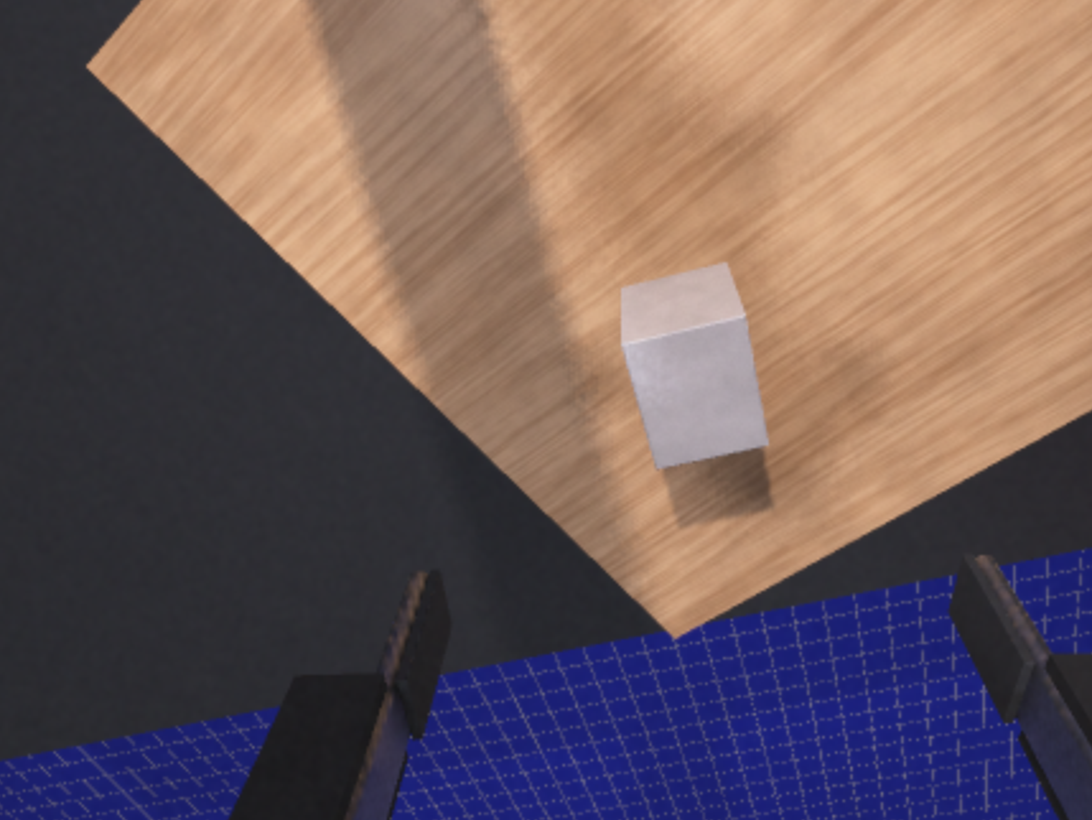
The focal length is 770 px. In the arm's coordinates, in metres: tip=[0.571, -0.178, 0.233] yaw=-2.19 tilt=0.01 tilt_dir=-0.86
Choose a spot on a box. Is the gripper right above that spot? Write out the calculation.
Box: at (693, 365)
Going straight down, the gripper lands at: (655, 234)
Gap right in the picture: about 0.013 m
Gap up in the picture: about -0.036 m
Picture right, in the arm's axes = (cos(yaw), sin(yaw)) = (cos(-2.19), sin(-2.19)) = (-0.580, -0.814)
Picture up, in the arm's axes = (-sin(yaw), cos(yaw)) = (0.814, -0.580)
Move = gap right * picture right + gap up * picture up = 0.013 * (-0.580, -0.814) + (-0.036) * (0.814, -0.580) = (-0.037, 0.010) m
Goal = tip + move = (0.571, -0.178) + (-0.037, 0.010) = (0.534, -0.168) m
Length of the move = sqrt((-0.037)^2 + 0.010^2) = 0.038 m
Lined up (within 0.02 m)? 0.038 >= 0.02, so no
